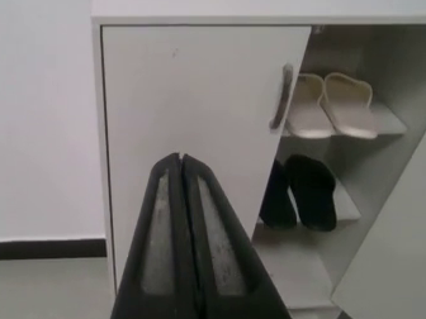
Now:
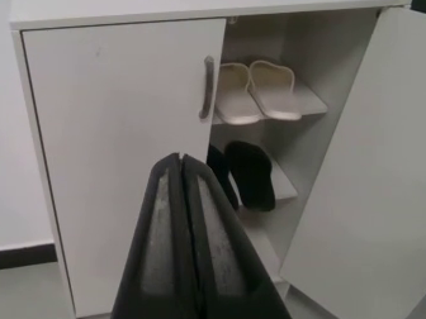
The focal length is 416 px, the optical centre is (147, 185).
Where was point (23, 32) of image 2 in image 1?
[103, 27]
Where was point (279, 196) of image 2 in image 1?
[340, 217]
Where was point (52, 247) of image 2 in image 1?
[103, 242]
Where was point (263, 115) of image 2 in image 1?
[335, 131]
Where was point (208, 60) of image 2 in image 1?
[287, 68]
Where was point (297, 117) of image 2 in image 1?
[372, 135]
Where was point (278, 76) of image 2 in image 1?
[354, 91]
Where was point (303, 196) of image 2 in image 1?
[368, 220]
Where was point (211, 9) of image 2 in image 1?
[297, 16]
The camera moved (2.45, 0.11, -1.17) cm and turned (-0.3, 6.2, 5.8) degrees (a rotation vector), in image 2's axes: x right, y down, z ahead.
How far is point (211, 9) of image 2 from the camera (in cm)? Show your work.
Match in image 1: (297, 16)
Lens distortion: small
With the camera's turn undone = (297, 16) rotated by (0.3, -6.2, -5.8) degrees = (231, 7)
Disparity in x = 231 − 211 = 20 px
Pixels from centre = 231 − 147 = 84 px
Depth = (focal length × move right − pixels from centre × move ahead) ÷ disparity = (416 × 2.45 − 84 × (-1.17)) ÷ 20 = (1019.2 − (-98.28)) ÷ 20 = 1117.48 ÷ 20 = 55.9 cm
